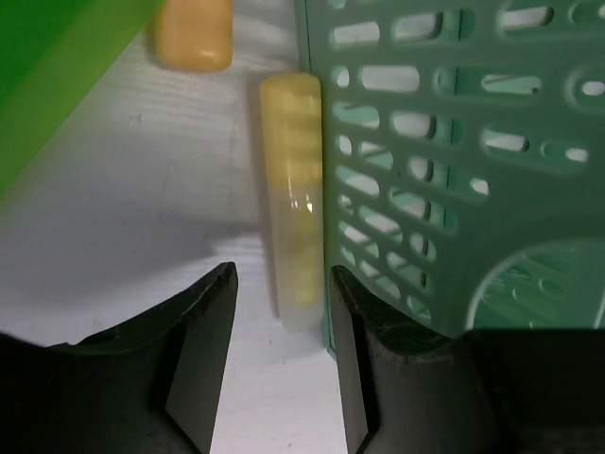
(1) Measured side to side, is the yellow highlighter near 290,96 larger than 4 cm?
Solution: no
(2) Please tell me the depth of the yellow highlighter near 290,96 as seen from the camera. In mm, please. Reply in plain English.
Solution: The yellow highlighter near 290,96 is at a depth of 137 mm.
